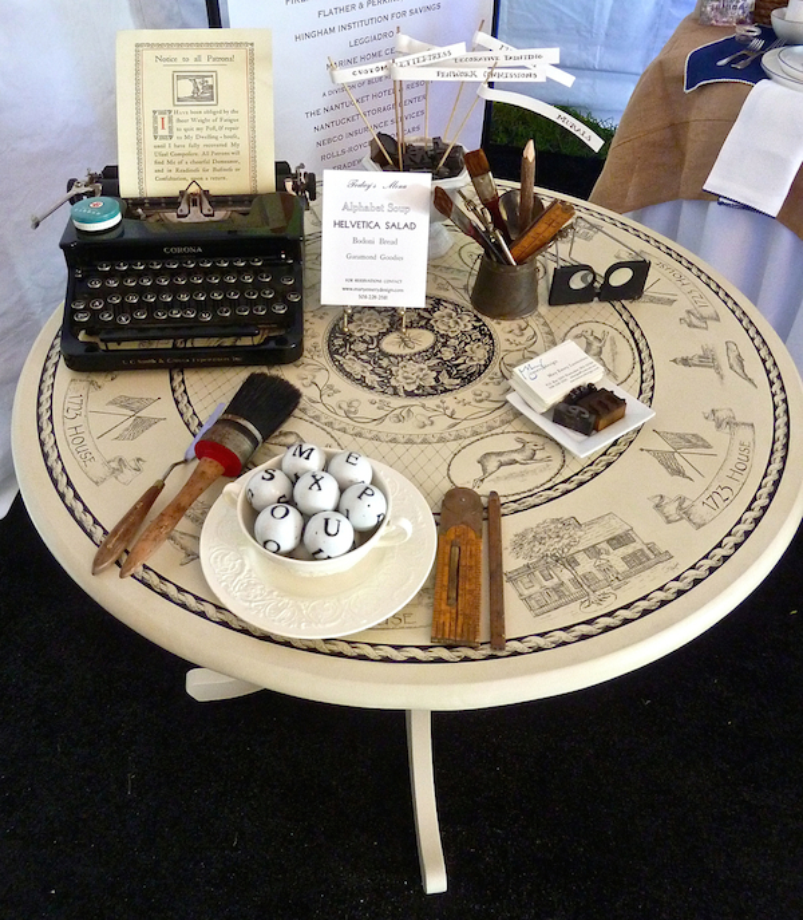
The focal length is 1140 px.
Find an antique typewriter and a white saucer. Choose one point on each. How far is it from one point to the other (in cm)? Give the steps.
Antique typewriter: pixel (186, 279), depth ≈ 134.7 cm
White saucer: pixel (327, 592), depth ≈ 108.0 cm
Gap across the image ≈ 38.4 cm
Depth gap = 134.7 - 108.0 = 26.7 cm
Straight-line distance = sqrt(gap across the image^2 + depth gap^2) = sqrt(38.4^2 + 26.7^2) = 46.8 cm
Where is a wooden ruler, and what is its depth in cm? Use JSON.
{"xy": [458, 569], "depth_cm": 111.8}
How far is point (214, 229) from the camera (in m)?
1.353
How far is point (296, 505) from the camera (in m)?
1.081
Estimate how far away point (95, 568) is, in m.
1.107
